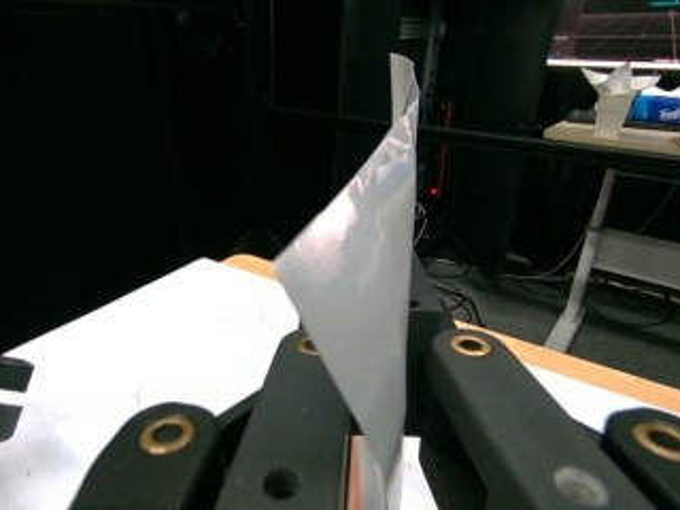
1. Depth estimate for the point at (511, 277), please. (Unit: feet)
6.6 ft
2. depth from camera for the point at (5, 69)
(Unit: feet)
2.9 ft
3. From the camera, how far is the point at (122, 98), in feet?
3.6 ft
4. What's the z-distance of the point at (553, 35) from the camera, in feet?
4.5 ft
